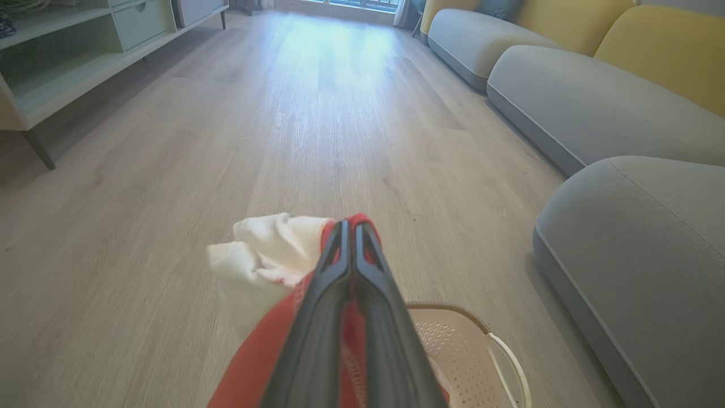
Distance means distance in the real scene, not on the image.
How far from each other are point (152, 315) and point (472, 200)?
929mm

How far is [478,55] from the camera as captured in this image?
180.3 cm

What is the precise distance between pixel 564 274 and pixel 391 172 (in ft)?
1.956

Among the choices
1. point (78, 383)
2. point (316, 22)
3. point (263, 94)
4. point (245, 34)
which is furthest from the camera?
point (316, 22)

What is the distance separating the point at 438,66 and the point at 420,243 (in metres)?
1.955

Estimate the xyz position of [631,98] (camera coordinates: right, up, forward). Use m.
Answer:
(0.971, 0.345, 0.938)

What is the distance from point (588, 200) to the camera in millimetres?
562

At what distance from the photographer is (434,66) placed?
226.1 cm

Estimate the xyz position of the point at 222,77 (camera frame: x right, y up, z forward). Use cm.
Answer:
(-73.8, 63.0, 146.5)

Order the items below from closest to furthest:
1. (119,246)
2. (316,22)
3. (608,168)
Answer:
(608,168) < (119,246) < (316,22)

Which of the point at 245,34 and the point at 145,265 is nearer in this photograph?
the point at 145,265

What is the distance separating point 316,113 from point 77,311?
1.059m

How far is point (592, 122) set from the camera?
1.001 meters

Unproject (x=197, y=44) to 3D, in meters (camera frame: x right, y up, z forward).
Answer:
(-1.109, 1.026, 1.848)

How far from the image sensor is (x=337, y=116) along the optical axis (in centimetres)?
130.6

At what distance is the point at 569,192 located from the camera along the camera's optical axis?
2.019 feet

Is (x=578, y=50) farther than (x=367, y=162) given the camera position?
Yes

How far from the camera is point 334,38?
2542mm

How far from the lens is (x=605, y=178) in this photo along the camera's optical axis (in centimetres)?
54.6

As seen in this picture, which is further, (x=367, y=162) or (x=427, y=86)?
(x=427, y=86)

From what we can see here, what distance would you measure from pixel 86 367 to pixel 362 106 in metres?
1.345

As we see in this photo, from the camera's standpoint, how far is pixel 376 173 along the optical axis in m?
1.001

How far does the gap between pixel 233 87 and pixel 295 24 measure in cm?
181.9
